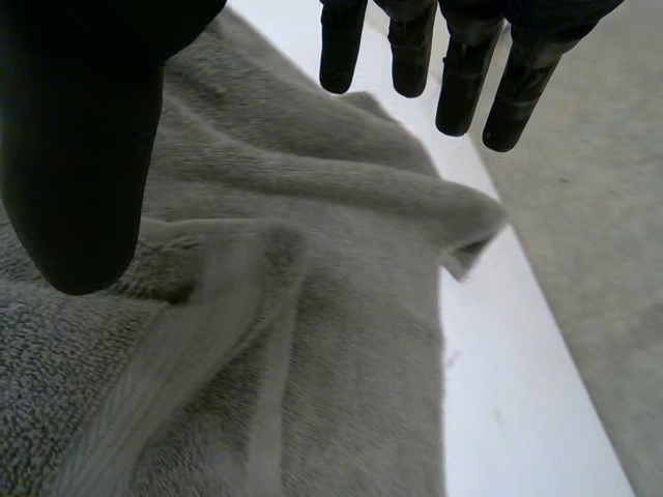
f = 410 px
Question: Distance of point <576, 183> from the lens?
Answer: approximately 61.1 cm

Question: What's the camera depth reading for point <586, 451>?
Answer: approximately 43.6 cm

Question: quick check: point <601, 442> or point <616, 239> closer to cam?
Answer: point <601, 442>

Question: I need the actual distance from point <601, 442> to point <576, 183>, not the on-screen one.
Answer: approximately 35.7 cm

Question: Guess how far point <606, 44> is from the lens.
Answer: approximately 63.4 cm

